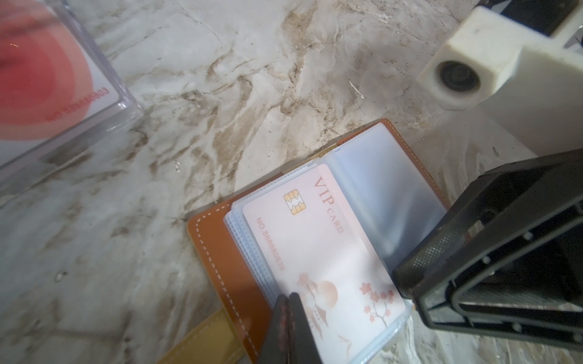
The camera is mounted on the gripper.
Should the gripper be moved down or up in the picture so that it moves toward the pale pink VIP credit card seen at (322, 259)?
(A) down
(B) up
Answer: B
What direction should the gripper shift laterally to get farther from the pale pink VIP credit card?
(A) right
(B) left
Answer: B
Please determine whether the leather cover seen at (247, 308) exceeds 7.5 millimetres in straight-line distance from the gripper's fingertips.
(A) Yes
(B) No
Answer: A
